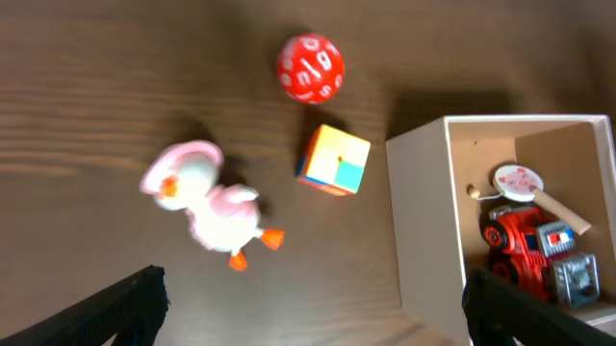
[request] How deep is the colour cube at <332, 164> relative to the fingertips, in the gripper's pointing direction?
A. 180 mm
B. 110 mm
C. 292 mm
[reply] A.
[request] What is the fingertip distance to the red toy at <311, 63>?
A. 214 mm
B. 114 mm
[reply] A.
[request] Please check if the fingers are aligned to the colour cube at <332, 164> within 35 mm.
A. Yes
B. No
[reply] B.
